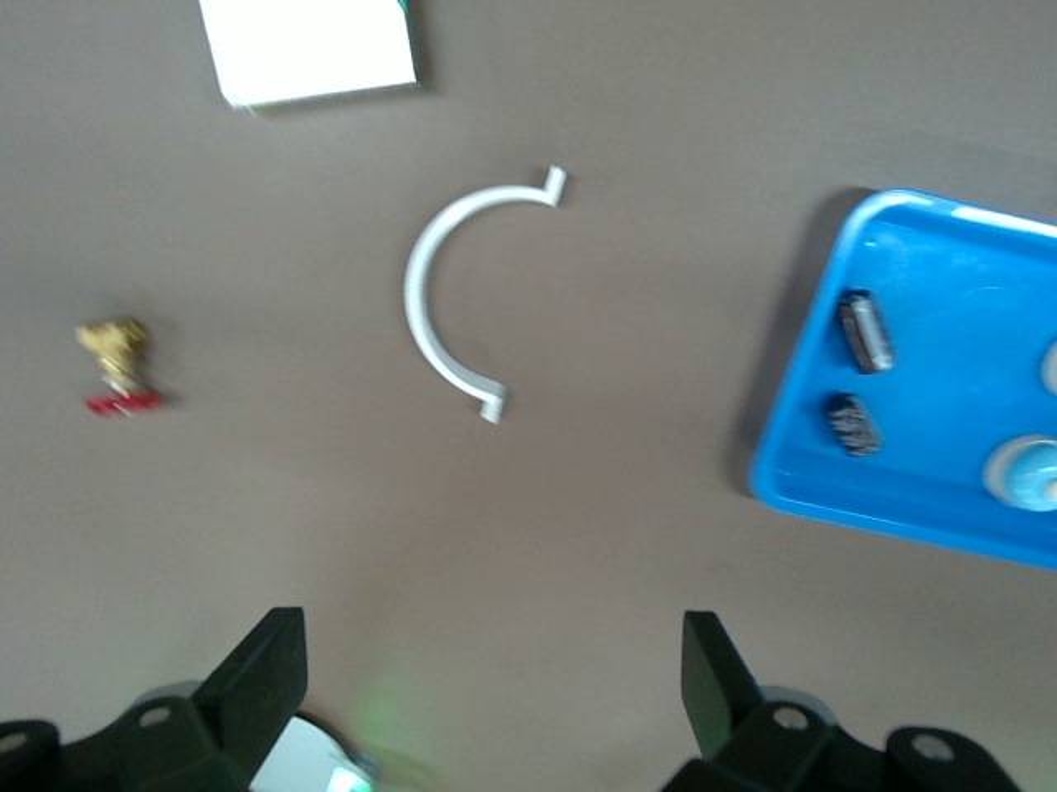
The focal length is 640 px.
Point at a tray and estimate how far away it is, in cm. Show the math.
Location: (960, 276)
Endpoints: (900, 537), (970, 206)
Size in the image = √((970 − 900)² + (537 − 206)²) = 338 px
Real size ≈ 26.8 cm
Depth = focal length × real size / size in the image = 640 × 26.8 / 338 = 50.7 cm
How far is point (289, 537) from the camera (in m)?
0.587
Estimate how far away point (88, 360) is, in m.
0.532
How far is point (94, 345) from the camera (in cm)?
50.6
